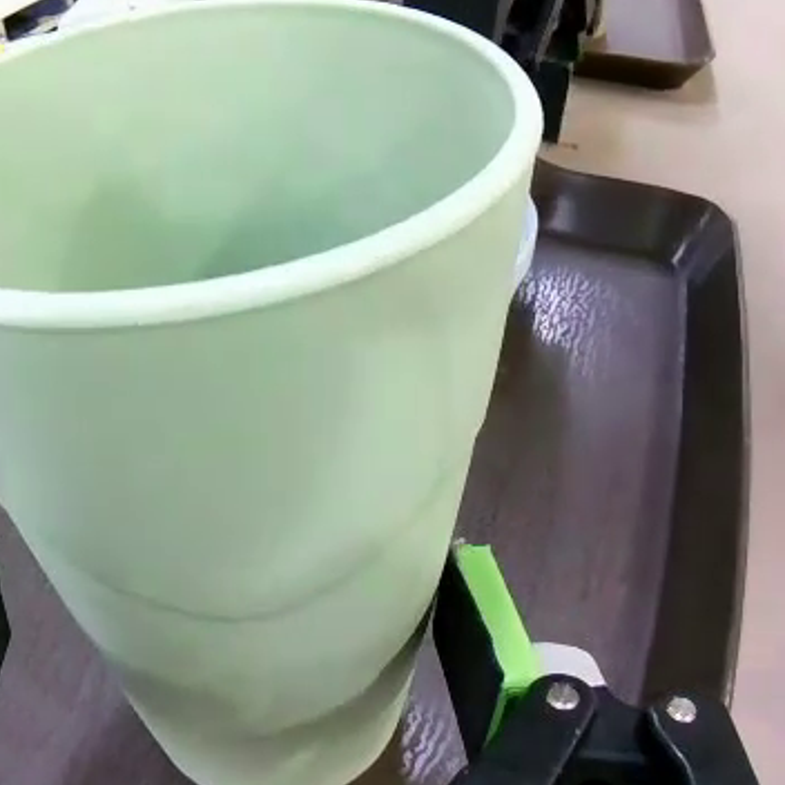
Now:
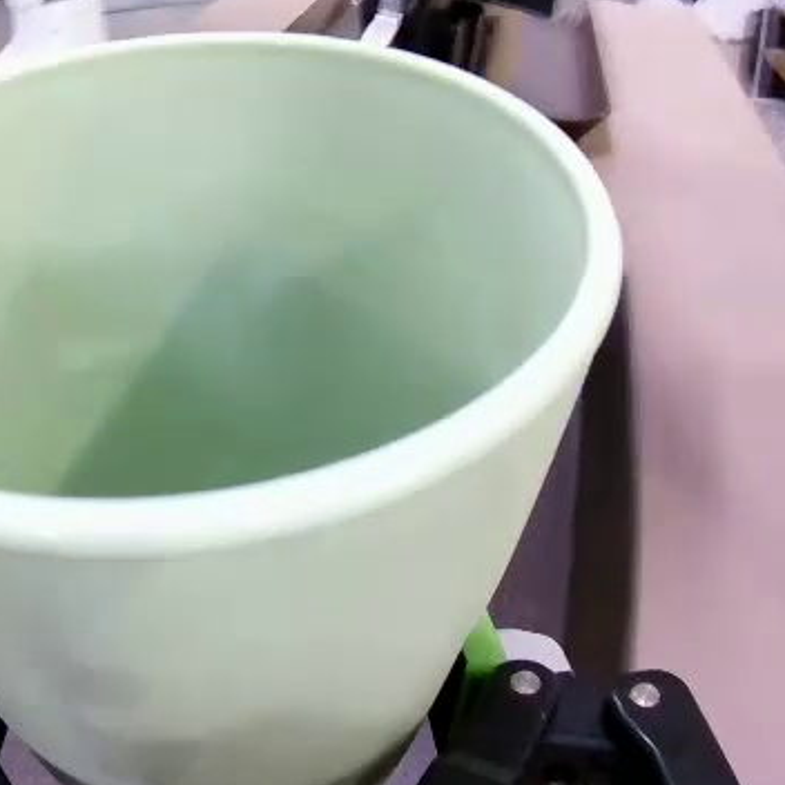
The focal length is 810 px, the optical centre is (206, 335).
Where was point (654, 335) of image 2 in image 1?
[761, 295]
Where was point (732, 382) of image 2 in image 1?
out of view
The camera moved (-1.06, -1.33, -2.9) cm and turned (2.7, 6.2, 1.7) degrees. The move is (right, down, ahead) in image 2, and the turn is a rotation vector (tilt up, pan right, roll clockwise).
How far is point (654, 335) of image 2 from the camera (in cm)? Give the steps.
Match in image 1: (761, 295)
Lens distortion: too large to triangulate
Depth by eye ≈ 35.8 cm
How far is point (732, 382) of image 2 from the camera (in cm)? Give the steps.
Match in image 1: out of view, so can't triangulate
Depth by eye ≈ 32.6 cm
